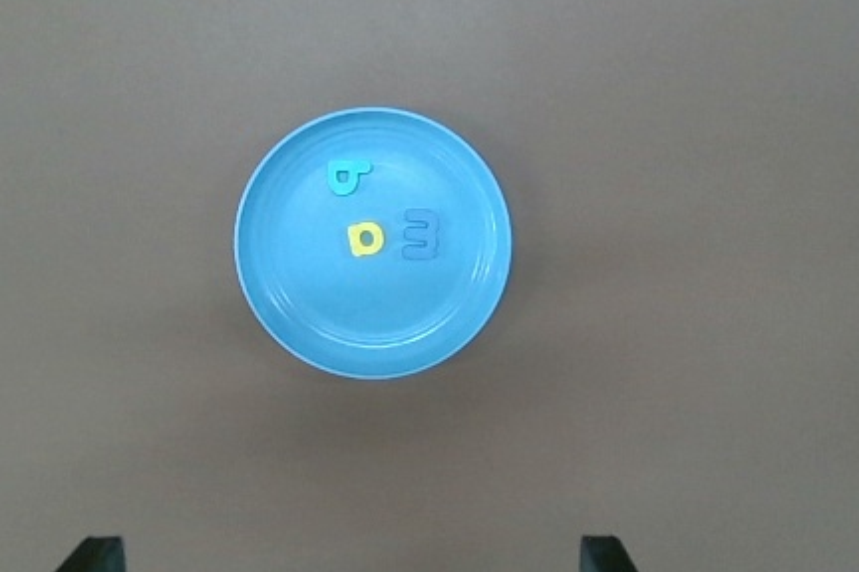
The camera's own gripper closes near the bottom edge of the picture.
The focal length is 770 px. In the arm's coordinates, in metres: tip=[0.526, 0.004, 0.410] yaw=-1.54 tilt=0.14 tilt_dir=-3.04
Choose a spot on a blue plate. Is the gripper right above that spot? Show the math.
Blue plate: pixel (372, 235)
Spot straight below the gripper: (384, 222)
Error right in the image ≈ -0.009 m
Error up in the image ≈ -0.009 m
Image right, in the arm's axes = (cos(yaw), sin(yaw)) = (cos(-1.54), sin(-1.54)) = (0.031, -1.000)
Image up, in the arm's axes = (-sin(yaw), cos(yaw)) = (1.000, 0.031)
Move = error right × image right + error up × image up = -0.009 × (0.031, -1.000) + (-0.009) × (1.000, 0.031) = (-0.009, 0.009) m
Target = tip + move = (0.526, 0.004) + (-0.009, 0.009) = (0.517, 0.013) m
Length of the move = √((-0.009)² + 0.009²) = 0.013 m
Lined up (within 0.02 m)? 0.013 < 0.02, so yes
